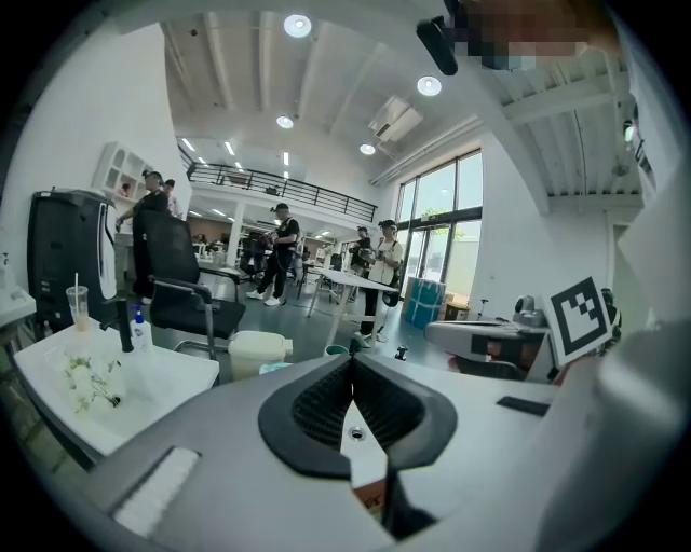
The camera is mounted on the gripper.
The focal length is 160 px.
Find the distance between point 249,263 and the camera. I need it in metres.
Maybe 2.818 metres.
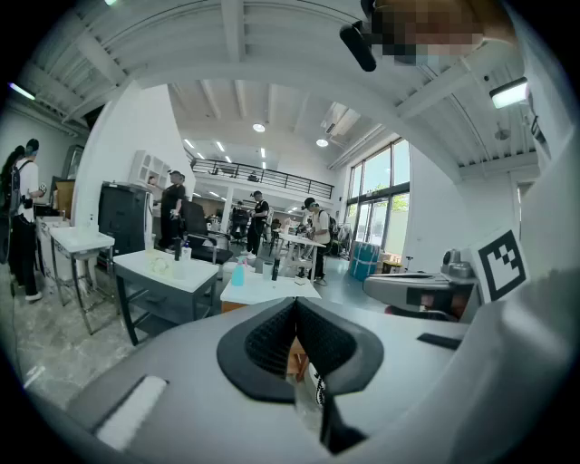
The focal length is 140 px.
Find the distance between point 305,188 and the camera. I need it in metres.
Maybe 6.437 metres.
